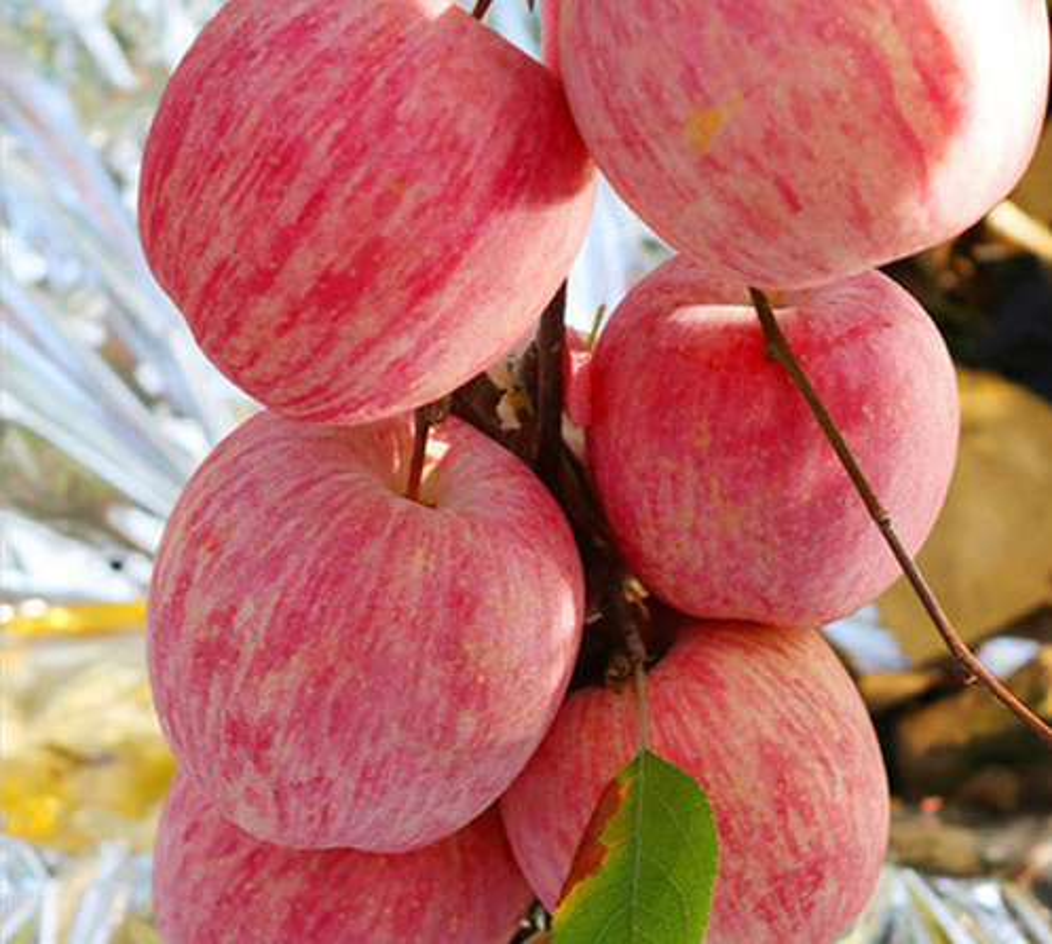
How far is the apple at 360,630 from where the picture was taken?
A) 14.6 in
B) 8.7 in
A
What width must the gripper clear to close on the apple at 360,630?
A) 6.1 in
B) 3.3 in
B
